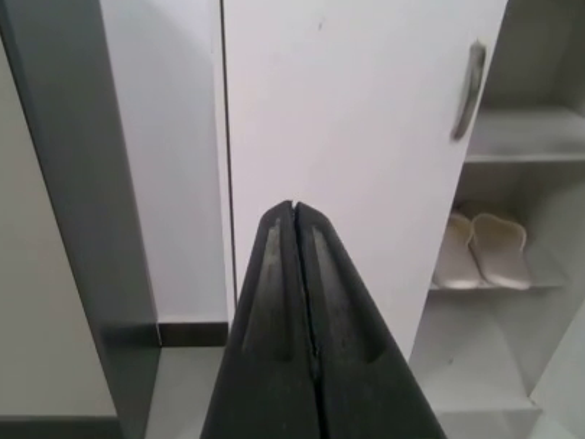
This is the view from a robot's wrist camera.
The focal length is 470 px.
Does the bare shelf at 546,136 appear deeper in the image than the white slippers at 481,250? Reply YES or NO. NO
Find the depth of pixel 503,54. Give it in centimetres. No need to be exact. It's 71 centimetres away.
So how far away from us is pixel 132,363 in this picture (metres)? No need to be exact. Pixel 132,363 sits about 0.75 metres away.
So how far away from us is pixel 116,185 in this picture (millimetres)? 677 millimetres from the camera.
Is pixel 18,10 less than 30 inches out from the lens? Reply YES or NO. YES
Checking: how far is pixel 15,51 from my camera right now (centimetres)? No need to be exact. Its depth is about 39 centimetres.
